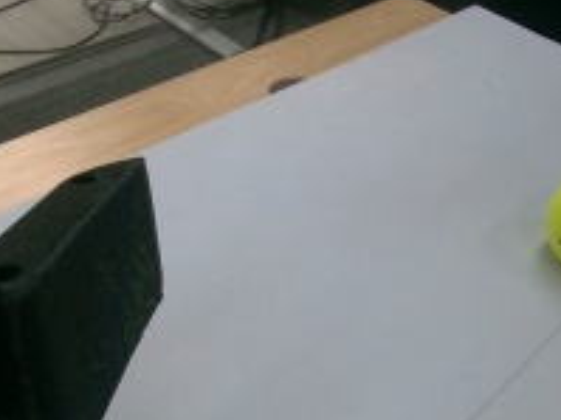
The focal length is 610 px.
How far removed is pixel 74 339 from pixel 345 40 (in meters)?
0.61

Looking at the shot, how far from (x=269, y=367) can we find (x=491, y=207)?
204mm

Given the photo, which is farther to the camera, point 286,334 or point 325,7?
point 325,7

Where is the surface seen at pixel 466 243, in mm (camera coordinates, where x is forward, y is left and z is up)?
(396, -124, -22)

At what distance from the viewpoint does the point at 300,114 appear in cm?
50.8

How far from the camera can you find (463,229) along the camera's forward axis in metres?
0.41

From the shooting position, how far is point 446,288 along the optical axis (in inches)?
14.45

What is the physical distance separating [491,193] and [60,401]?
40.3 centimetres

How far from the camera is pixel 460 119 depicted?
506 mm

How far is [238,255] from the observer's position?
0.39 metres

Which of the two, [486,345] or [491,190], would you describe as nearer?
[486,345]

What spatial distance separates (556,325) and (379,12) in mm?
466

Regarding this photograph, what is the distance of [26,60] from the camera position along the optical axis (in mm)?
1919

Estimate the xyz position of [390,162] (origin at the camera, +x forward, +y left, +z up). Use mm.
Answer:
(462, -84, 36)

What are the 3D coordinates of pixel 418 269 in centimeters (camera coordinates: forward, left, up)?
(37.9, -8.8, -3.8)

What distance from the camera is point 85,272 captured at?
0.275ft

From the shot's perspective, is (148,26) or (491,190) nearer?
(491,190)

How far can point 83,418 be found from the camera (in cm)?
8.1

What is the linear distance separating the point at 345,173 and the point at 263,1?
183.8 centimetres

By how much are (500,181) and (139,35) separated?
179.3 cm

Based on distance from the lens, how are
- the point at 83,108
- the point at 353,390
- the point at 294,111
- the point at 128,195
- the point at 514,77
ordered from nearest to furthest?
the point at 128,195 → the point at 353,390 → the point at 294,111 → the point at 514,77 → the point at 83,108

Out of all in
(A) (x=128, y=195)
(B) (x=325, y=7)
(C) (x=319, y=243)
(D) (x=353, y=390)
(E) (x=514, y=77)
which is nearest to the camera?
(A) (x=128, y=195)

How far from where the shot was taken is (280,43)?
64.1 cm
